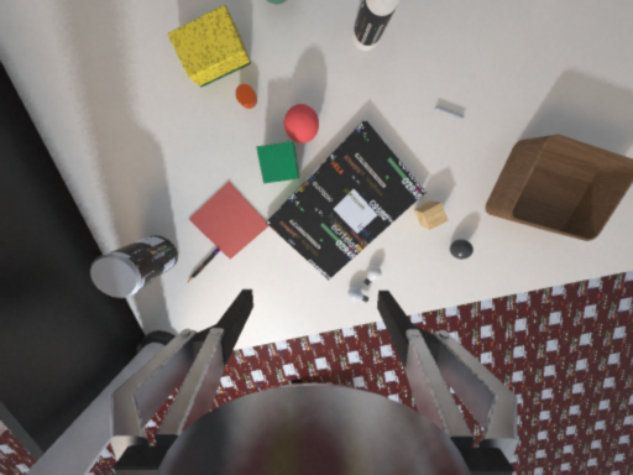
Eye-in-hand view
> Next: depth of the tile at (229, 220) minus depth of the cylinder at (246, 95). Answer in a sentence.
It's 74 mm deeper.
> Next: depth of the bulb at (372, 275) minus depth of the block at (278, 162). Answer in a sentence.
It's 93 mm deeper.
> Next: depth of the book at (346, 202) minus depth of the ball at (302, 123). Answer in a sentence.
It's 73 mm deeper.
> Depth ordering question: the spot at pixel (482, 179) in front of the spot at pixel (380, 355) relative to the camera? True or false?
true
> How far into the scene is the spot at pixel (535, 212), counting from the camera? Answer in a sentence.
It's roughly 437 mm from the lens.
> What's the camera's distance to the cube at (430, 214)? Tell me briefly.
Around 399 mm.
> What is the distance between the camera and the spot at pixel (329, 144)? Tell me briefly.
Somewhere near 395 mm.
